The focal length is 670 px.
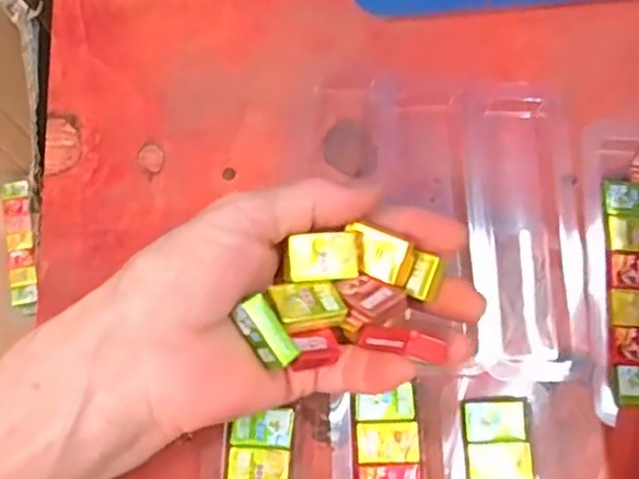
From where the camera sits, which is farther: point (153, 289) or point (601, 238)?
point (601, 238)

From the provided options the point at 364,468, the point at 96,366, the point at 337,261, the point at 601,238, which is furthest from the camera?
the point at 601,238

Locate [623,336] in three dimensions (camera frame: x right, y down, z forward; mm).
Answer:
(132, 42, 293)

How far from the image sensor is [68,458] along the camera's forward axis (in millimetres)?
203

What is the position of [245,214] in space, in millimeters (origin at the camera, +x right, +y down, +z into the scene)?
(-24, -8, 219)

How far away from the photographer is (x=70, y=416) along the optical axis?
0.659ft

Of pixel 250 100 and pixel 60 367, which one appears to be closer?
pixel 60 367

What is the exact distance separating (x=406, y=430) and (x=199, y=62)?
200mm

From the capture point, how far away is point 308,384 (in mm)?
237

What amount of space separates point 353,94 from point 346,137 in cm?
2.2

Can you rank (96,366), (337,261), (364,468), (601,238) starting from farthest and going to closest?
(601,238) → (364,468) → (337,261) → (96,366)

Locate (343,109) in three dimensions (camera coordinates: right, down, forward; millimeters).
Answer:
(11, -63, 323)

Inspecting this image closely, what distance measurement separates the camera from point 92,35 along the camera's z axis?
13.11 inches

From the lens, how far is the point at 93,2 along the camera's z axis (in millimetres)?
338

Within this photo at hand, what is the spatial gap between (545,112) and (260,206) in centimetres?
17.2

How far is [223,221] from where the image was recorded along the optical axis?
0.215 metres

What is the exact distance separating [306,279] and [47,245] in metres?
0.142

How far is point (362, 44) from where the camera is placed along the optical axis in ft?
1.095

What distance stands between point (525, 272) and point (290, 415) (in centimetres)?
12.4

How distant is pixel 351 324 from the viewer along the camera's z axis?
23.8cm

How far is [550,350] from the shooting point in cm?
29.5

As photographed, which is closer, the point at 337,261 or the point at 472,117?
the point at 337,261

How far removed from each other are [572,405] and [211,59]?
234mm
